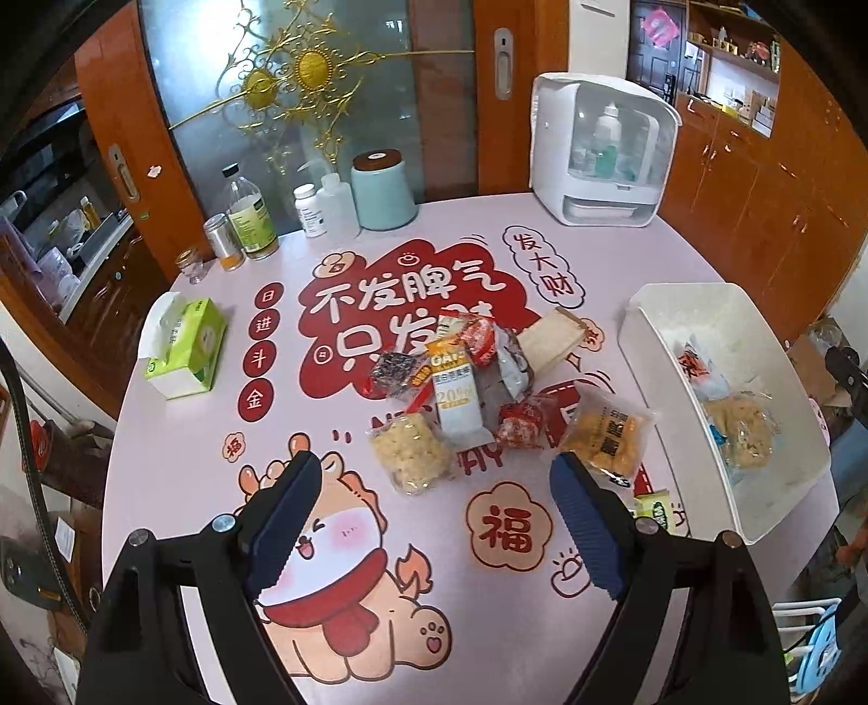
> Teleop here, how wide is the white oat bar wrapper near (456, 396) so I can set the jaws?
4.4 centimeters or so.
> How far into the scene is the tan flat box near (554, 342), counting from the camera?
It's 38.7 centimeters away.
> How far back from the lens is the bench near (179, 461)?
Looks like 33.2 centimeters.
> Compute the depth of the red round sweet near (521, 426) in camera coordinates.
Its depth is about 30.9 centimeters.
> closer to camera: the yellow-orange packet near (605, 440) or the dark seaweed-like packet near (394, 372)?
The yellow-orange packet, I think.
